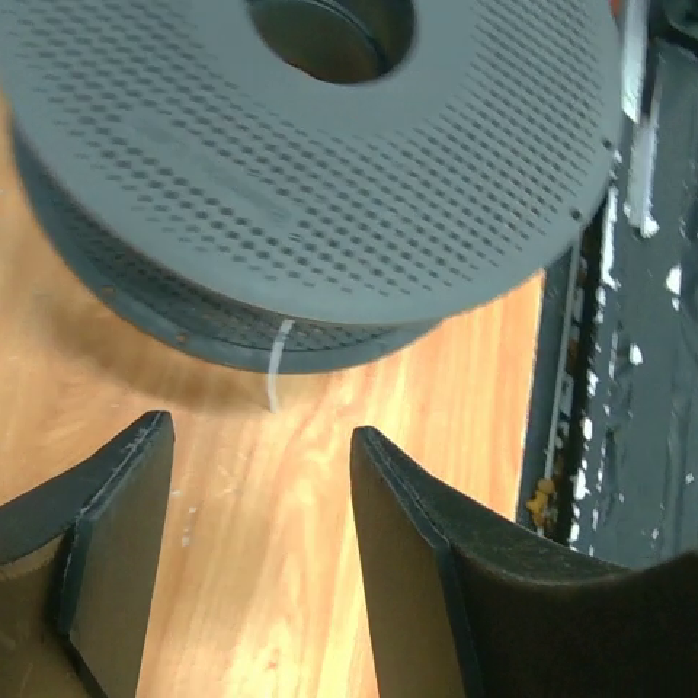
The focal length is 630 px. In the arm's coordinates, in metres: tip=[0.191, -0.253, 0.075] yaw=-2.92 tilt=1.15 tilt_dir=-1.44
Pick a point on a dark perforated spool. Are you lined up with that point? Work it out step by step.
Dark perforated spool: pixel (259, 195)
Spot straight below the gripper: (224, 461)
Error right in the picture ≈ -0.003 m
Error up in the picture ≈ 0.061 m
Picture right, in the arm's axes = (cos(yaw), sin(yaw)) = (cos(-2.92), sin(-2.92)) = (-0.976, -0.220)
Picture up, in the arm's axes = (-sin(yaw), cos(yaw)) = (0.220, -0.976)
Move = error right * picture right + error up * picture up = -0.003 * (-0.976, -0.220) + 0.061 * (0.220, -0.976) = (0.016, -0.059) m
Target = tip + move = (0.191, -0.253) + (0.016, -0.059) = (0.207, -0.312) m
Length of the move = sqrt(0.016^2 + (-0.059)^2) = 0.061 m
Lined up (within 0.02 m)? 0.061 >= 0.02, so no
